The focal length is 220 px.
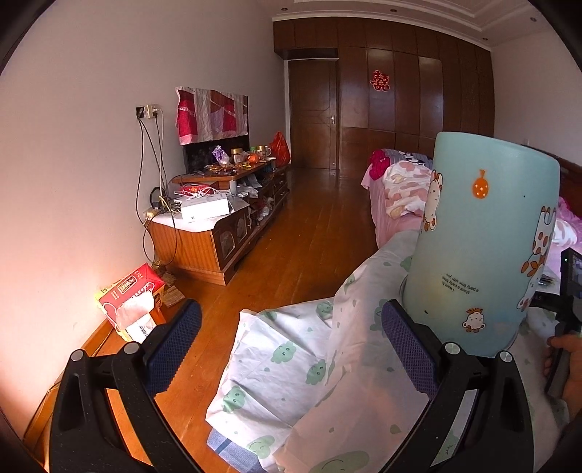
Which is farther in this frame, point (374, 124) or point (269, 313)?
point (374, 124)

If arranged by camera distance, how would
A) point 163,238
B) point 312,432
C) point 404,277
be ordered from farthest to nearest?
point 163,238, point 404,277, point 312,432

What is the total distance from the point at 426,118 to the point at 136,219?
3.66 m

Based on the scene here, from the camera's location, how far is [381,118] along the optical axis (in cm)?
277.3

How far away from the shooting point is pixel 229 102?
1.46 m

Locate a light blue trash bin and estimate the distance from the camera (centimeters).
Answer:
(483, 239), 14.3 centimeters

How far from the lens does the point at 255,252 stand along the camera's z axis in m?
1.54

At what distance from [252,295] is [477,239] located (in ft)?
3.67

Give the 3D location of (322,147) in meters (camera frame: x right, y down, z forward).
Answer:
(0.549, -1.621, 3.730)

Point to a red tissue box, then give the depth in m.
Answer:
(131,298), 0.787 m

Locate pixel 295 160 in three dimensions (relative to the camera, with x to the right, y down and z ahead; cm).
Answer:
(6.9, -146.0, 397.5)

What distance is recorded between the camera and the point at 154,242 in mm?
1184

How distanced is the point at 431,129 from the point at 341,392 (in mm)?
3633

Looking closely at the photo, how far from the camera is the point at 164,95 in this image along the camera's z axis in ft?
3.42

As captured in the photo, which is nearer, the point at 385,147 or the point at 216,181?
the point at 216,181

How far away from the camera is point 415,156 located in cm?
179.5

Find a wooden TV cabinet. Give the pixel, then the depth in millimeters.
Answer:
(192,250), 1136 millimeters

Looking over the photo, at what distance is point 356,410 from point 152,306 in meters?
0.85

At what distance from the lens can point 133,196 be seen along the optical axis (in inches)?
39.71

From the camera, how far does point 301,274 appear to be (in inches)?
51.94
